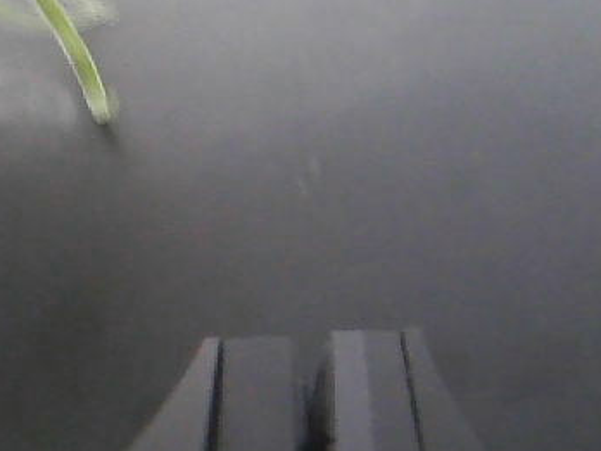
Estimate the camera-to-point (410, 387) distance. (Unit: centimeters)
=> 10.6 cm
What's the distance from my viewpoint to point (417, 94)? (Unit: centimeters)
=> 48.4 cm
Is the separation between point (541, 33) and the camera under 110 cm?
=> yep
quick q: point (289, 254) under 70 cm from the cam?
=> yep
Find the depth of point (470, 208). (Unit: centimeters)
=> 38.8 cm
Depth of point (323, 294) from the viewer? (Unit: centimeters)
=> 35.7 cm
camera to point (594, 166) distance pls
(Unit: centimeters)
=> 39.8 cm
